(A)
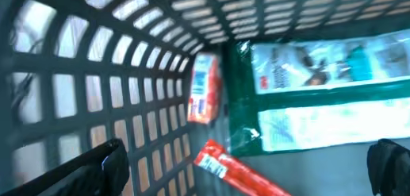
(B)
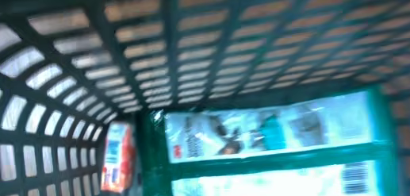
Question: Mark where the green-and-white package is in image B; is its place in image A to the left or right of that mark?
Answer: Right.

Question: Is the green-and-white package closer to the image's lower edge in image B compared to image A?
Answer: Yes.

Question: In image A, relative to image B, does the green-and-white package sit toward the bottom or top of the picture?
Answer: Top.

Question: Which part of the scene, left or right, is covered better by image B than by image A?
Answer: Right.

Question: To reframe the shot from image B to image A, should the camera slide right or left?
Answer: Left.

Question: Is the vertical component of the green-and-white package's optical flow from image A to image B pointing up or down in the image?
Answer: Down.

